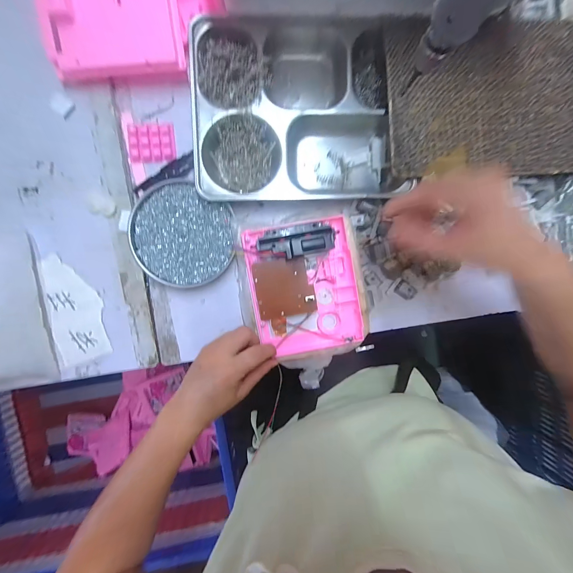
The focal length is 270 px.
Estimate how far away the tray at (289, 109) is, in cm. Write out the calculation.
Opposite edges: (195, 181), (416, 181)
Physical size ≈ 28.5 cm
Apparent size = 416 − 195 = 221 px
Distance from the camera = focal length × physical size / apparent size = 270 × 28.5 / 221 = 34.8 cm
